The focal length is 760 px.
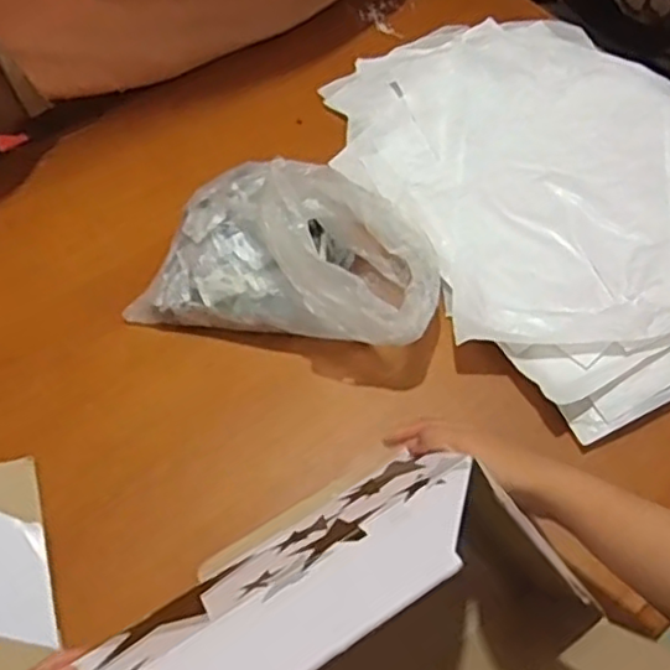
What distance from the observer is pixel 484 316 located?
676 millimetres

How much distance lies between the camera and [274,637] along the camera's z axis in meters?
0.389

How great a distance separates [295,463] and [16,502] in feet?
0.723

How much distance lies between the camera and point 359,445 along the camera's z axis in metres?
0.668

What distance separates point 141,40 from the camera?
2.834 feet

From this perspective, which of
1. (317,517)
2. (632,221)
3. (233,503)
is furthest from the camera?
(632,221)

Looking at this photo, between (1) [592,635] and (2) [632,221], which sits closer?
(1) [592,635]

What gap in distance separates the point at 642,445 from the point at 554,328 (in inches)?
4.97

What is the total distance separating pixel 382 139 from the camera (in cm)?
80.7

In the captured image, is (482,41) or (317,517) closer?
(317,517)

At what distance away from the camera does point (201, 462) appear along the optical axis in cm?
67.7

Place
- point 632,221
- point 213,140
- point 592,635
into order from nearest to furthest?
point 592,635 → point 632,221 → point 213,140

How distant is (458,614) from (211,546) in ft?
0.677

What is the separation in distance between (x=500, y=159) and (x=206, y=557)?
48.8 cm

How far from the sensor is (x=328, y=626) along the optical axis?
0.378m

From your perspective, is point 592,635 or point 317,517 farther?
point 317,517

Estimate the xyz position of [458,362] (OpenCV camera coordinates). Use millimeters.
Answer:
(114, 25, 682)

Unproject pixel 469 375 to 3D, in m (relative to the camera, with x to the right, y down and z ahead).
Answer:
(0.124, 0.037, 0.678)

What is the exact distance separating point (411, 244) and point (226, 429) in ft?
0.775

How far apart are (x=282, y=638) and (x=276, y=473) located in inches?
11.10

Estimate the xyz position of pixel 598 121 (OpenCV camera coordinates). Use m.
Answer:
(0.290, -0.233, 0.802)

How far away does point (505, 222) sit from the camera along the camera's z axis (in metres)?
0.740

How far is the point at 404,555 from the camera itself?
40.2 centimetres
